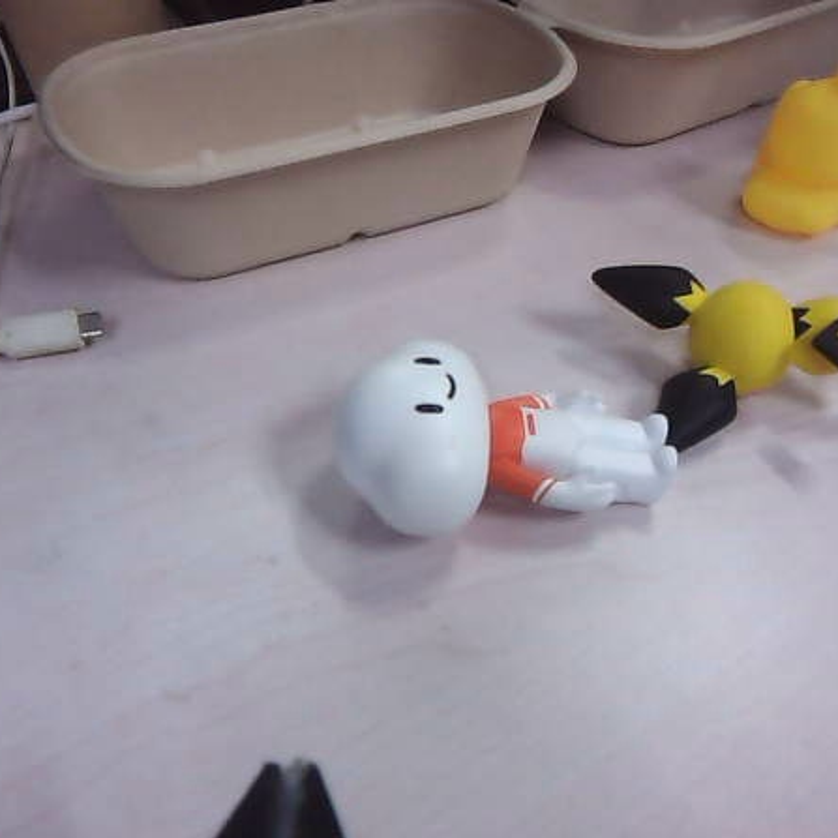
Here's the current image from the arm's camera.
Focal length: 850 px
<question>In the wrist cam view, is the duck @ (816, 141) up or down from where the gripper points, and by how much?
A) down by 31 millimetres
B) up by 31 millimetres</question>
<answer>B)</answer>
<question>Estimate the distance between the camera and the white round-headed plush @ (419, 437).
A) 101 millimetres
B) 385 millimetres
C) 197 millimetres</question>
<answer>C)</answer>
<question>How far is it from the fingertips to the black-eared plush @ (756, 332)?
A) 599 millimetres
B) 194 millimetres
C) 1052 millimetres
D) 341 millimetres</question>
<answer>B)</answer>
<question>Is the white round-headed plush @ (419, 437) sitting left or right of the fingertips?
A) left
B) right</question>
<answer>B)</answer>
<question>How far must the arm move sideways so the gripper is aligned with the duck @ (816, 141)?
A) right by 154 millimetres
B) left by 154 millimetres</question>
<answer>A)</answer>
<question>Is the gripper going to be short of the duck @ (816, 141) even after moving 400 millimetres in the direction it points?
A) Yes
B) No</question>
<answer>B)</answer>
